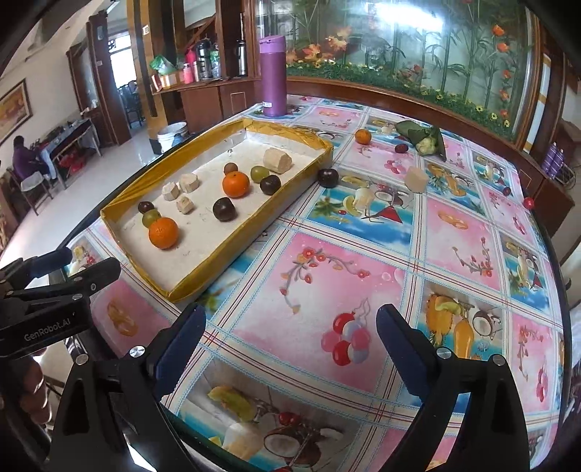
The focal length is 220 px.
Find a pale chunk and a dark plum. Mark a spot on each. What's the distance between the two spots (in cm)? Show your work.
Pale chunk: at (415, 178), depth ~ 27.2 cm
Dark plum: at (328, 177), depth ~ 27.7 cm
Gap in the image plane ~ 12.9 cm
Depth gap = 27.7 - 27.2 = 0.5 cm
Distance = sqrt(gap in the image plane**2 + depth gap**2) = sqrt(12.9**2 + 0.5**2) = 12.9 cm
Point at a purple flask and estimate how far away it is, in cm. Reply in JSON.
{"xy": [273, 76], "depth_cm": 42.2}
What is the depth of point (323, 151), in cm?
31.3
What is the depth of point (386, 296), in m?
0.186
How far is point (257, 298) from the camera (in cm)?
18.8
